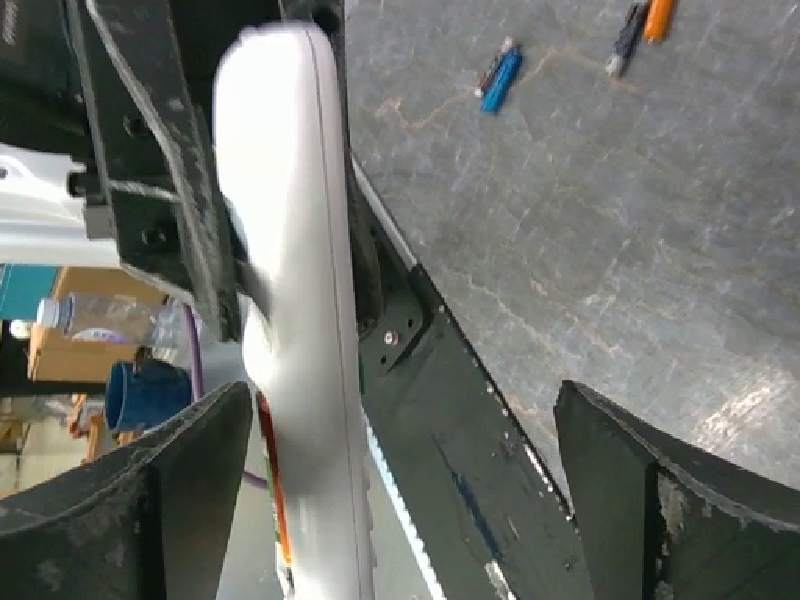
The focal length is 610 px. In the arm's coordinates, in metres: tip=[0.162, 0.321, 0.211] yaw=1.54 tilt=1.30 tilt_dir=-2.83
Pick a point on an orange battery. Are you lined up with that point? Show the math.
Orange battery: at (660, 11)
Spot straight below the gripper: (400, 392)
Offset right in the image ≈ -0.004 m
Offset up in the image ≈ 0.218 m
Image right, in the arm's axes = (cos(yaw), sin(yaw)) = (cos(1.54), sin(1.54)) = (0.031, 1.000)
Image up, in the arm's axes = (-sin(yaw), cos(yaw)) = (-1.000, 0.031)
Move = offset right × image right + offset up × image up = -0.004 × (0.031, 1.000) + 0.218 × (-1.000, 0.031) = (-0.218, 0.003) m
Target = tip + move = (0.162, 0.321) + (-0.218, 0.003) = (-0.056, 0.324) m
Distance to move = √((-0.218)² + 0.003²) = 0.218 m
Lined up (within 0.02 m)? 0.218 ≥ 0.02, so no
